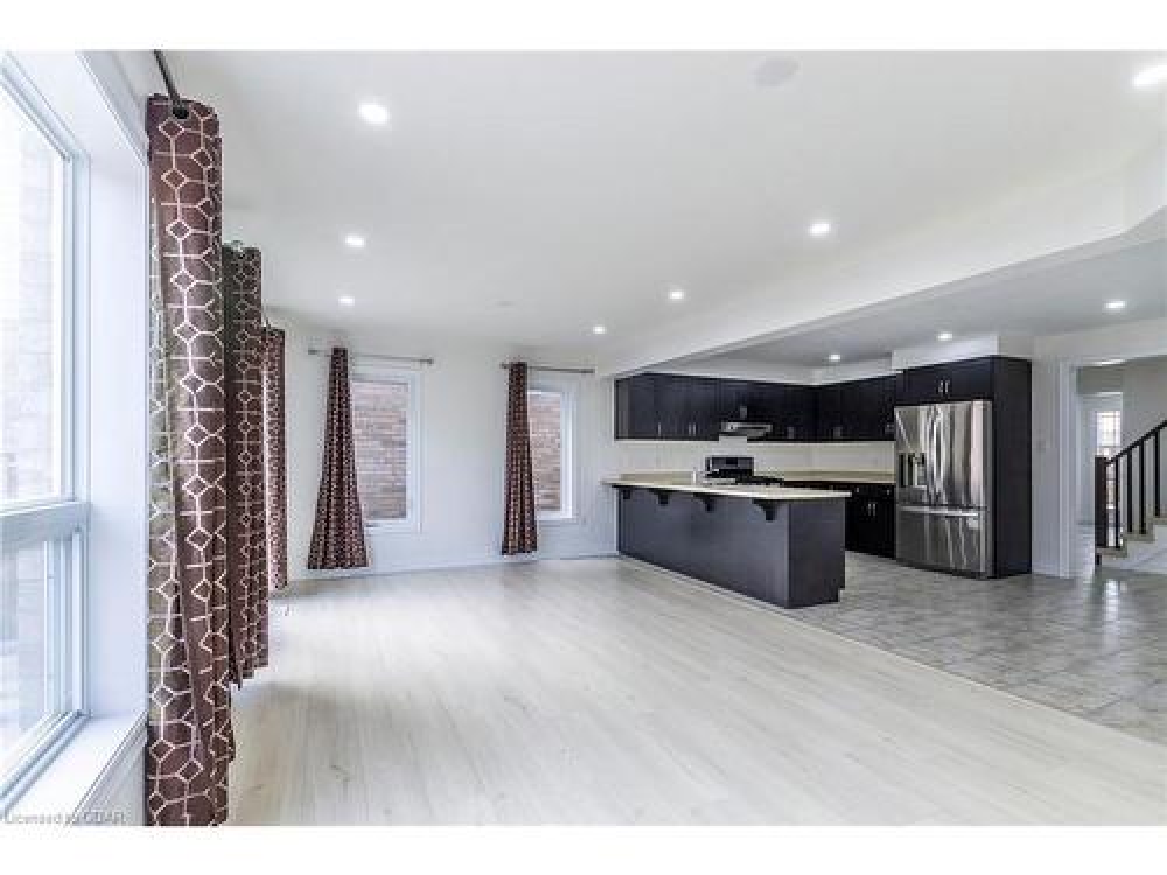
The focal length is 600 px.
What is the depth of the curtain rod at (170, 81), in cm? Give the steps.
Edges: (153, 50), (183, 119)
Real size ≈ 22.6 cm
Size in pixels = √((183 - 153)² + (119 - 50)²) = 75 px
Distance from the camera = focal length · real size / size in pixels = 600 · 22.6 / 75 = 180.8 cm
